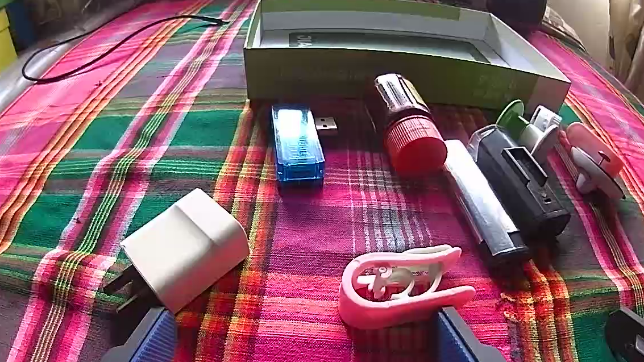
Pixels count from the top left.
**A point further along the ray from the pink clip past the white charger lies on which side of the white charger, right or left?**
left

**Of the two upright gridlines in a rule-of-thirds overlay, which one, left or right, is more distant from the silver lighter?**
left

**Which would survive longer if the image were gradually cropped from the left: the silver lighter or the white charger?**
the silver lighter

**In a y-up frame laid over the photo, is the y component of the offset vector from the silver lighter toward the pink clip negative or positive?**
negative

